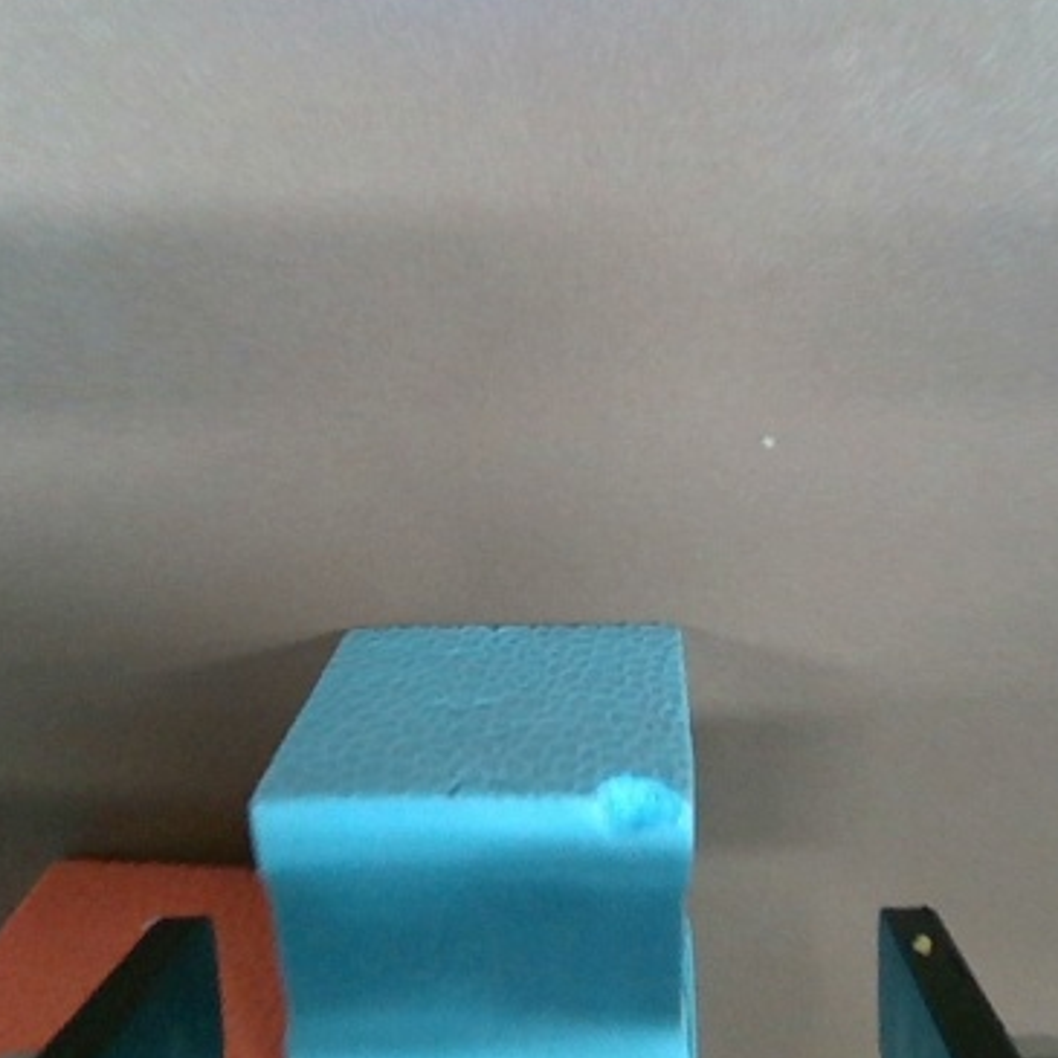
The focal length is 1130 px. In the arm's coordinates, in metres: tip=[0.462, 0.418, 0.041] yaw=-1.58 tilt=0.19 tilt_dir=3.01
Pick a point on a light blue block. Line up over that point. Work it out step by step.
Light blue block: pixel (473, 891)
Going straight down, the gripper lands at: (553, 925)
Offset right in the picture: about -0.007 m
Offset up in the picture: about 0.021 m
Picture right, in the arm's axes = (cos(yaw), sin(yaw)) = (cos(-1.58), sin(-1.58)) = (-0.009, -1.000)
Picture up, in the arm's axes = (-sin(yaw), cos(yaw)) = (1.000, -0.009)
Move = offset right * picture right + offset up * picture up = -0.007 * (-0.009, -1.000) + 0.021 * (1.000, -0.009) = (0.021, 0.007) m
Target = tip + move = (0.462, 0.418) + (0.021, 0.007) = (0.483, 0.425) m
Distance to move = sqrt(0.021^2 + 0.007^2) = 0.022 m
Already lined up (within 0.02 m)? 0.022 >= 0.02, so no
